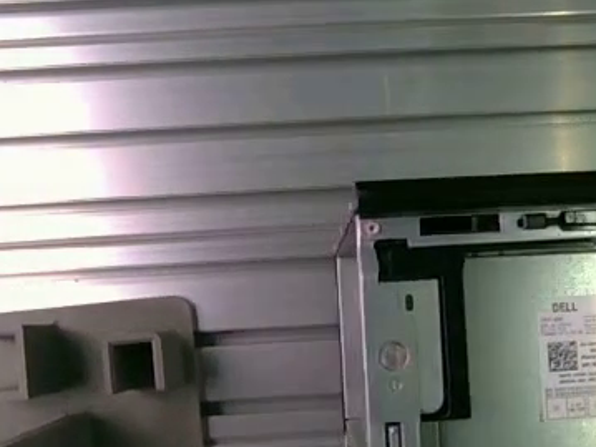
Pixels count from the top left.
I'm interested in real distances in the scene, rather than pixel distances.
The distance separating the spot at x=381, y=304 and the spot at x=5, y=304 is roughly 10 inches.
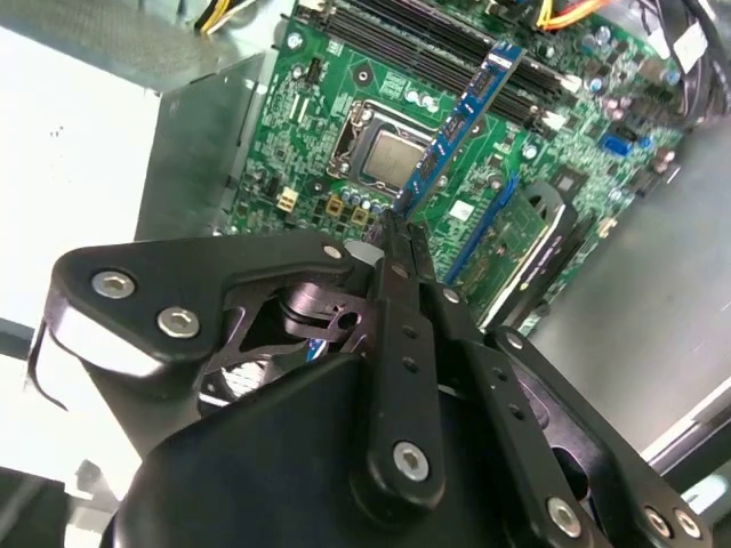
The distance separating the motherboard seen at x=292, y=137 and the spot at x=73, y=327 is roughly 9 inches.
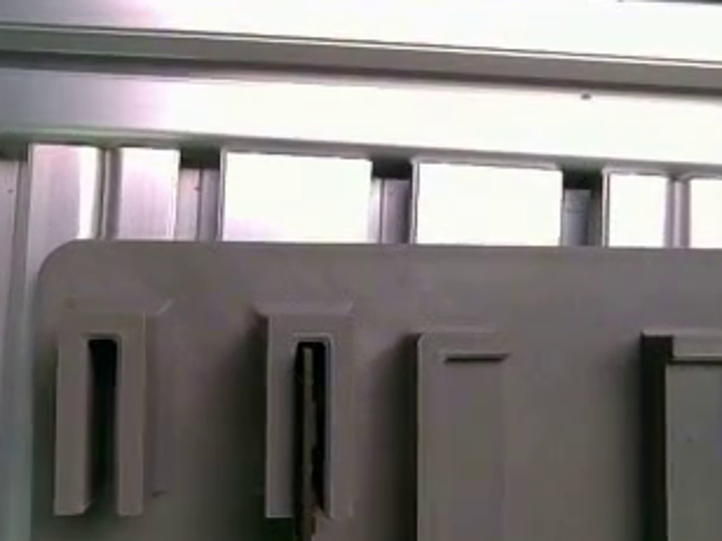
The distance separating the narrow slotted bracket seen at x=277, y=413 and the gray holder plate seen at x=533, y=507 is roughly 2 inches.
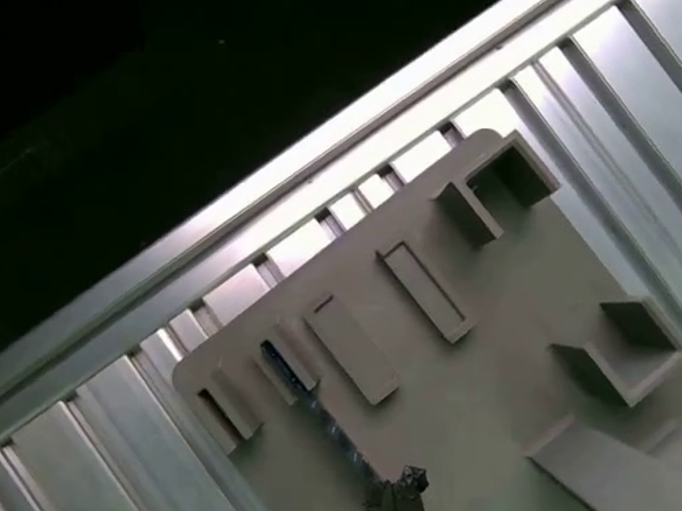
The distance separating the spot at x=578, y=108 and the grey holder plate seen at x=495, y=351 is roughly 5 inches.
